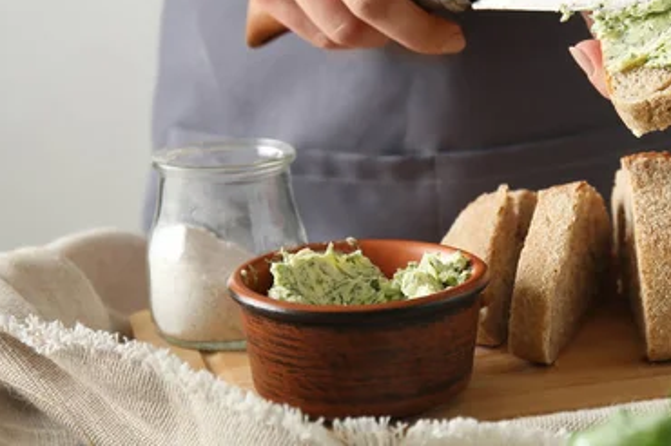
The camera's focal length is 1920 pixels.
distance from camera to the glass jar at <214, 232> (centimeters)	87.7
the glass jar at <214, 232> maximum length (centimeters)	9.9
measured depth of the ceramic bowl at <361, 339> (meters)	0.756
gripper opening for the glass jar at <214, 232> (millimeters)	69
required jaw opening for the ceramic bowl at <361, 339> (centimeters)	9.1
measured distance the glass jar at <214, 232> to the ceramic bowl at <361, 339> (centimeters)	14.6
